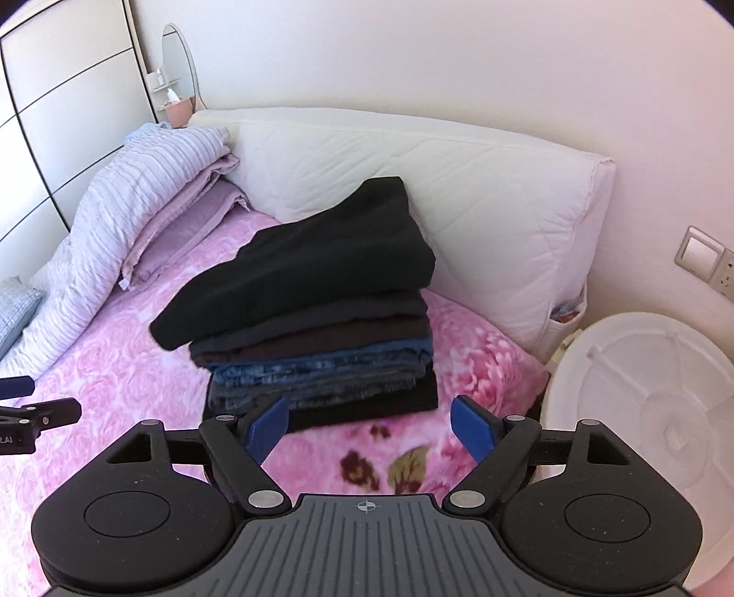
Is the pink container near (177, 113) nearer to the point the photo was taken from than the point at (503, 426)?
No
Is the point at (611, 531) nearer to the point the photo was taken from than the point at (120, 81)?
Yes
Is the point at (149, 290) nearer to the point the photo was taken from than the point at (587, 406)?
No
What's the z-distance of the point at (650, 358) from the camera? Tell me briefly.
39.7 centimetres from the camera.
